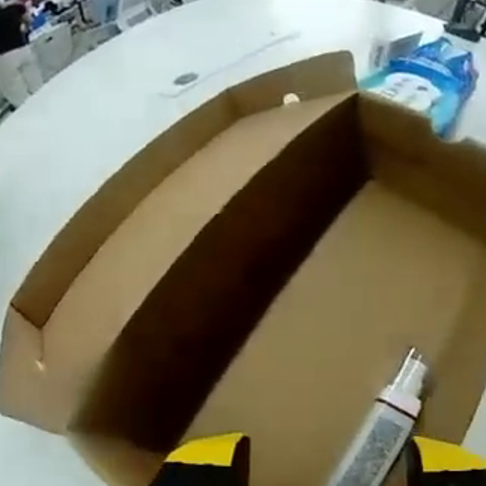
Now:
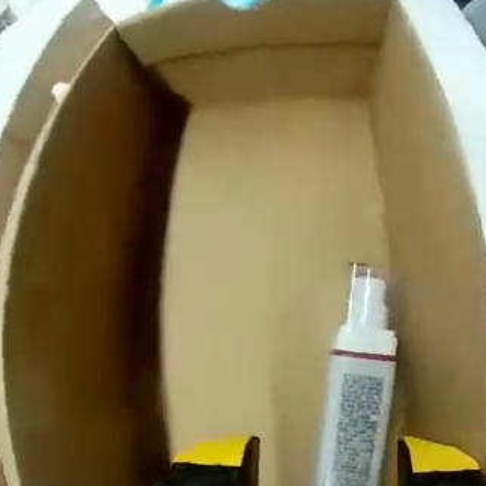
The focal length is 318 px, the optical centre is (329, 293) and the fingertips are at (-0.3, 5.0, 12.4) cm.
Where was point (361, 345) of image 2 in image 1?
[397, 401]
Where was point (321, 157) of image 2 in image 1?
[435, 269]
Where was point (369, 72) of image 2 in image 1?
out of view
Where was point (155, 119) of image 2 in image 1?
[344, 169]
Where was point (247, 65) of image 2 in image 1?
[424, 176]
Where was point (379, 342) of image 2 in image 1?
[409, 404]
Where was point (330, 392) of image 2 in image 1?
[365, 425]
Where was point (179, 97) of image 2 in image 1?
[368, 165]
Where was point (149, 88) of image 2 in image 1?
[352, 145]
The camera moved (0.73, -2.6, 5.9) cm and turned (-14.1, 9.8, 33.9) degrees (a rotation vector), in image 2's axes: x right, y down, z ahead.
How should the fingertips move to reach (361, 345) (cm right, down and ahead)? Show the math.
Match in image 1: (397, 401)
Lens distortion: small
With the camera's turn undone = (397, 401) rotated by (14.1, -9.8, -33.9) degrees = (366, 284)
Disparity in y = 284 - 345 = -61 px
Pixels from centre = 284 - 293 = -9 px
Depth = (focal length * move down - pixels from centre * move ahead) / disparity = (318 * (-2.6) - (-9) * 5.9) / (-61) = (-826.8 - (-53.1)) / (-61) = -773.7 / (-61) = 12.7 cm
Right of the camera = (x - centre x) * depth / focal length = (361 - 329) * 12.7 / 318 = 1.3 cm
Down from the camera = (y - centre y) * depth / focal length = (345 - 293) * 12.7 / 318 = 2.1 cm
Offset = (right, down, depth) - fingertips = (1.3, 2.1, 12.7) - (-0.3, 5.0, 12.4) = (1.6, -2.9, 0.3) cm
Between the fingers? no
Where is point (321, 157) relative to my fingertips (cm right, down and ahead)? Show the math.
Match in image 1: (435, 269)
Lens distortion: small
With the camera's turn undone = (435, 269) rotated by (14.1, -9.8, -33.9) degrees = (330, 151)
Disparity in x = 330 - 321 = 9 px, too small to triangulate
Estimated depth ≈ 17.6 cm
Right of the camera ≈ -0.5 cm
Down from the camera ≈ -8.1 cm
Offset = (right, down, depth) - fingertips = (-0.5, -8.1, 17.6) - (-0.3, 5.0, 12.4) = (-0.2, -13.1, 5.2) cm
Between the fingers? no
